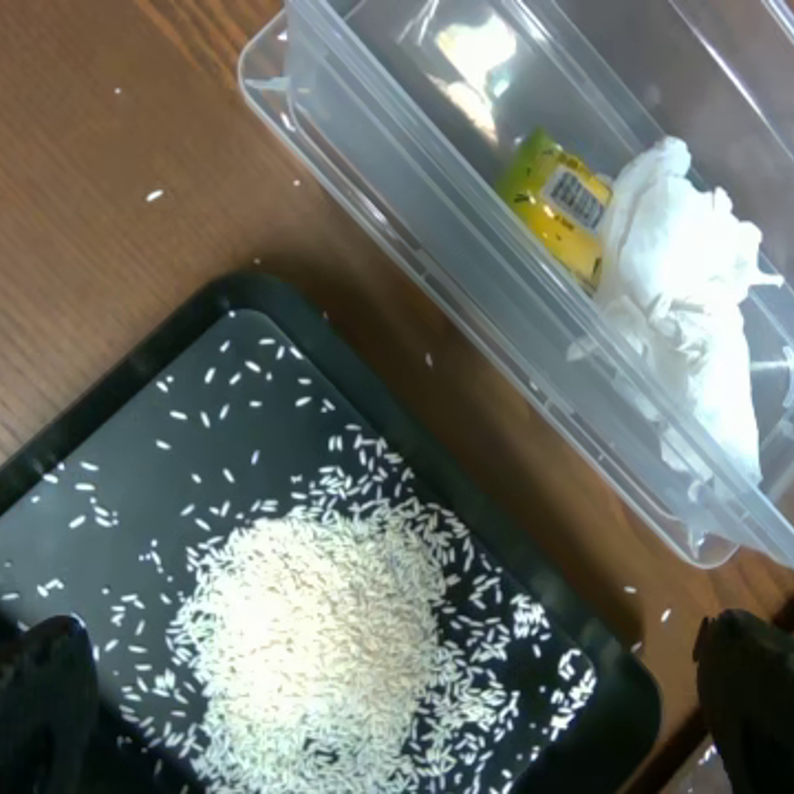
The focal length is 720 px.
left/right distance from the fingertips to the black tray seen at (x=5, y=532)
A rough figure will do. 15 cm to the left
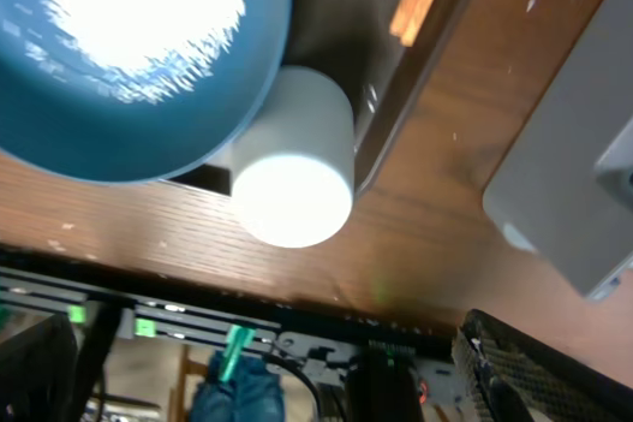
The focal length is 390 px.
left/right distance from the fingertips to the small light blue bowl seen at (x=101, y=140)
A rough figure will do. 10 cm to the left
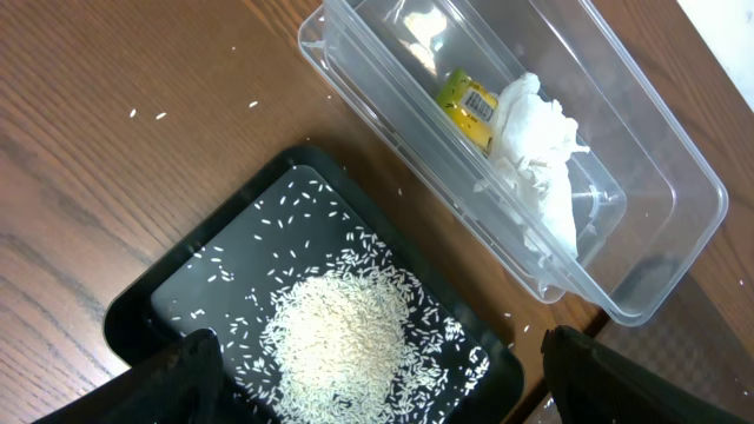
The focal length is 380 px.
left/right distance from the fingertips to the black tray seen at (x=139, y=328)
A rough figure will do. 17 cm to the left
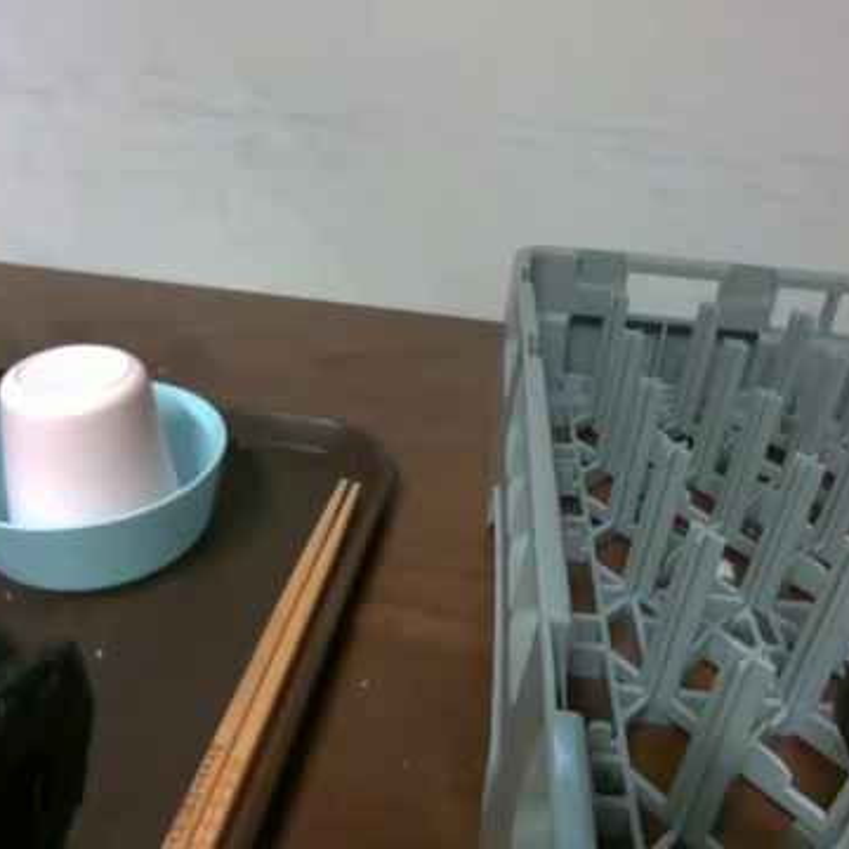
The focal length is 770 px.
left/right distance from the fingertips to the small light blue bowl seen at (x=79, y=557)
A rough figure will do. 15 cm to the left
